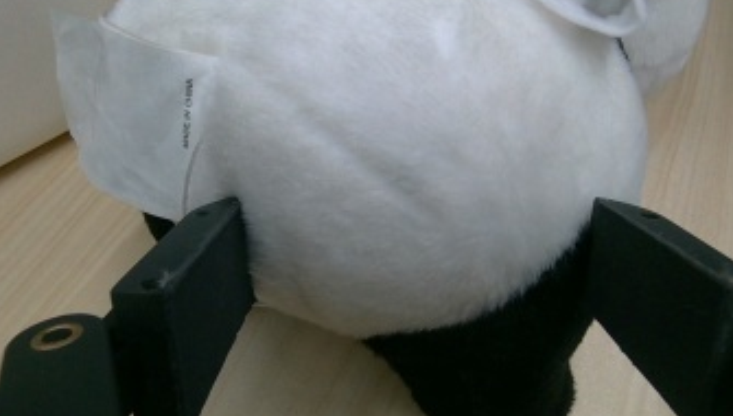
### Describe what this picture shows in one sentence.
A black-and-white plush toy with a white tag sits between the two dark jaws of a gripper on a light wood-grain surface.

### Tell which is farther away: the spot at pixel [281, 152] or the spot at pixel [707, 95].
the spot at pixel [707, 95]

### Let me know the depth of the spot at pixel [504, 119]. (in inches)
approximately 3.3 inches

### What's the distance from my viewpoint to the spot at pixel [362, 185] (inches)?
approximately 3.2 inches

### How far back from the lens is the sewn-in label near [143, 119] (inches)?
approximately 3.8 inches

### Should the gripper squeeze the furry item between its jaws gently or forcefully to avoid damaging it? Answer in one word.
Gently

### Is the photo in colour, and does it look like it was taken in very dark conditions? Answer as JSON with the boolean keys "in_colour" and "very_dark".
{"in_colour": true, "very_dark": false}

